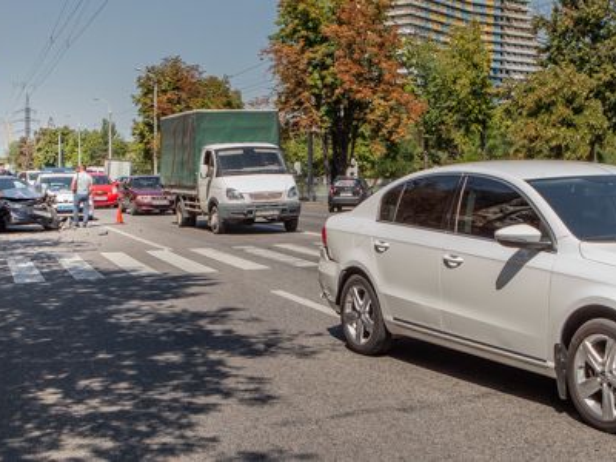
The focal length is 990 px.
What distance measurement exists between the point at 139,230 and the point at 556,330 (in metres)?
21.6

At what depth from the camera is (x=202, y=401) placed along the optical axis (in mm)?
6374

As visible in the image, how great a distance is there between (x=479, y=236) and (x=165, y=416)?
7.67 feet

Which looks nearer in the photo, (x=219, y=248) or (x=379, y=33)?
(x=219, y=248)

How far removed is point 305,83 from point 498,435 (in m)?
51.2

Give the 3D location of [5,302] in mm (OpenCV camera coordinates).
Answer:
(-3488, 827, 11660)

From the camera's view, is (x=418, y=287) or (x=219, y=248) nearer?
(x=418, y=287)

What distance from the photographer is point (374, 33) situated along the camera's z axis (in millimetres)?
55043

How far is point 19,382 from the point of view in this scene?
7.05 meters

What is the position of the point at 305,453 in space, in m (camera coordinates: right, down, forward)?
(-0.01, 1.14, 5.12)

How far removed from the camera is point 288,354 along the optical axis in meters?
7.95

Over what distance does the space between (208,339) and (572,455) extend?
14.4 feet

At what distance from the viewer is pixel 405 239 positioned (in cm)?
729

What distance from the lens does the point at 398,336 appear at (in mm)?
8053

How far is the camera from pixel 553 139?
182 feet

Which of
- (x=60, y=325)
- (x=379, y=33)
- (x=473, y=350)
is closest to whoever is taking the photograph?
(x=473, y=350)

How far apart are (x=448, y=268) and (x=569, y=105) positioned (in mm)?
52122

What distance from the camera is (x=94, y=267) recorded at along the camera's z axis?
16.0 metres

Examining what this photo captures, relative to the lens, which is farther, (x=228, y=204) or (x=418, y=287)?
(x=228, y=204)

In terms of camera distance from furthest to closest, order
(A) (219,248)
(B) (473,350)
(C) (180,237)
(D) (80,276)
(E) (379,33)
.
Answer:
(E) (379,33)
(C) (180,237)
(A) (219,248)
(D) (80,276)
(B) (473,350)

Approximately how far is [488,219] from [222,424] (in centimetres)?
222

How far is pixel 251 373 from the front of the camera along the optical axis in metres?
7.25

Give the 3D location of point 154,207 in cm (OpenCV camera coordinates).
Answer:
(-551, -86, 3614)
